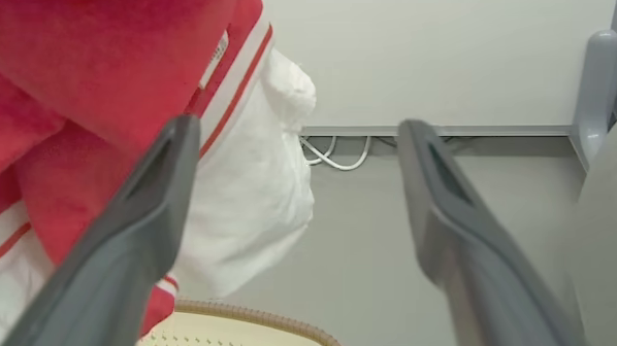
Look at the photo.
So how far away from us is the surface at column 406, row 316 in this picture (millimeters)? 664 millimeters
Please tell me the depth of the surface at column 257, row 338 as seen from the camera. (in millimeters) 515 millimeters
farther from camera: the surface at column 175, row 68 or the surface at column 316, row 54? the surface at column 316, row 54
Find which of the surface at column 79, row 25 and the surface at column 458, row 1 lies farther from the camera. the surface at column 458, row 1
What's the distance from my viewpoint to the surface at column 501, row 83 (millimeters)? 745 millimeters
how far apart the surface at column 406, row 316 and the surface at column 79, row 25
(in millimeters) 612 millimeters
